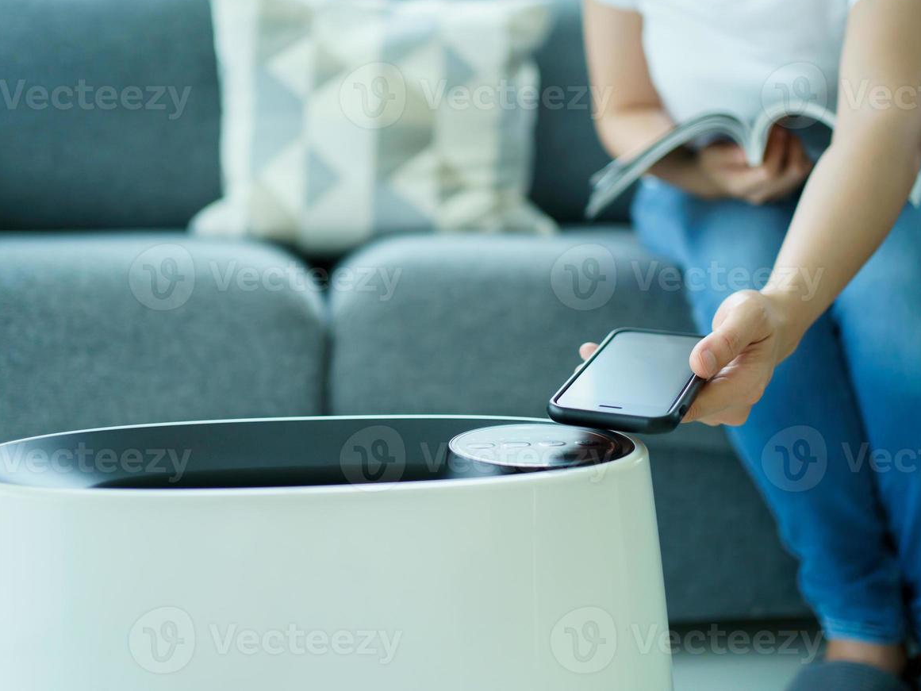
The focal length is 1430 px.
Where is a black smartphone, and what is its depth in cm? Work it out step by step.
Location: (631, 383)
Edge pixels: (549, 412), (702, 338)
Size in the image = √((702 - 549)² + (412 - 338)²) = 170 px
Actual size ≈ 12.5 cm
Depth = focal length × actual size / size in the image = 1430 × 12.5 / 170 = 105.1 cm
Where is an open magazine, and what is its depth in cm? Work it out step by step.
Location: (702, 135)
Edge pixels: (592, 182), (821, 105)
Size in the image = √((821 - 592)² + (182 - 105)²) = 242 px
Actual size ≈ 25.5 cm
Depth = focal length × actual size / size in the image = 1430 × 25.5 / 242 = 150.7 cm
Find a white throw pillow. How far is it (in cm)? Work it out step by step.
Location: (373, 113)
Edge pixels: (223, 117), (534, 113)
Size in the image = √((534 - 223)² + (117 - 113)²) = 311 px
Actual size ≈ 46.7 cm
Depth = focal length × actual size / size in the image = 1430 × 46.7 / 311 = 214.7 cm
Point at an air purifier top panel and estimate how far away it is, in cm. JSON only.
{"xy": [295, 454], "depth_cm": 103.8}
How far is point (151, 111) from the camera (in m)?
2.254
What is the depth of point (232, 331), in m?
1.598
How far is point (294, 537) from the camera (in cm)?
87.3
